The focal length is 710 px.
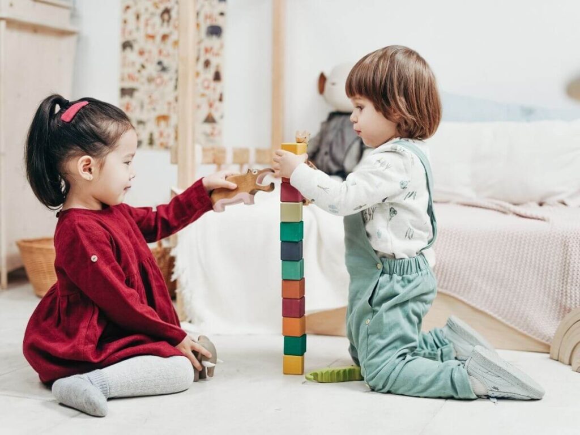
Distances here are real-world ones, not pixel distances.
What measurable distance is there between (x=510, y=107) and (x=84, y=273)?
1614 mm

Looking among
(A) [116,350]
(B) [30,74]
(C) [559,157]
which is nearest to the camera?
(A) [116,350]

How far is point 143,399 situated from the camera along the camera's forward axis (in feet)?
4.38

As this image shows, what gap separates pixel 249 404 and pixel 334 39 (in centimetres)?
170

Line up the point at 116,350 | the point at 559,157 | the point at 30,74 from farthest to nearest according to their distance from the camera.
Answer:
the point at 30,74 > the point at 559,157 > the point at 116,350

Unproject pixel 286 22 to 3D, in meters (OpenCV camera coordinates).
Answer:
(-0.01, -0.75, 2.73)

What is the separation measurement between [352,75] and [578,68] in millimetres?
1260

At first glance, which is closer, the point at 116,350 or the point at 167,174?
the point at 116,350

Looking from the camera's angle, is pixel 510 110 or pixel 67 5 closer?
pixel 510 110

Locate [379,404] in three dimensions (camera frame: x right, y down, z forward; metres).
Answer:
(0.17, 0.35, 1.31)

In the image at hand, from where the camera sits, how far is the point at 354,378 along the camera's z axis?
1469 mm

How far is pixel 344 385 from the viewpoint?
144 cm

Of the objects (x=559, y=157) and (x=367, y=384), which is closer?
(x=367, y=384)

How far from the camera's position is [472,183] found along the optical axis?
219 cm

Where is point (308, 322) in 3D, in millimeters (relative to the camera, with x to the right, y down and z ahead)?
(50, 283, 1901)

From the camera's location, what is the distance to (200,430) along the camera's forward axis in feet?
3.84

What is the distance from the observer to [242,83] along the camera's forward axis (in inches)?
110

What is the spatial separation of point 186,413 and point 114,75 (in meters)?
2.06

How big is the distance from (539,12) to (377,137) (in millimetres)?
1245

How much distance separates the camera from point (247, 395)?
1.37 meters

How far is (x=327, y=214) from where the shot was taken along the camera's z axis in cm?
191

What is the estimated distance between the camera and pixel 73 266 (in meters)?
1.36

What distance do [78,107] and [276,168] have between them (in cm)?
42
